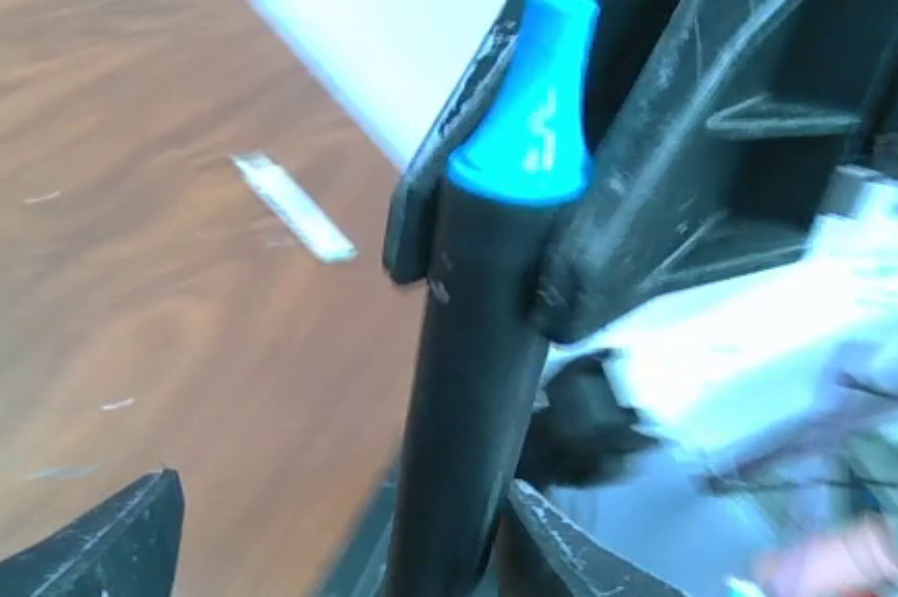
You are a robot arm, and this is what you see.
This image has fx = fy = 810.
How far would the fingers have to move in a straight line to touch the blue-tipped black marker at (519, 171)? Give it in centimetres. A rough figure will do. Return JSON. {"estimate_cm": 8}
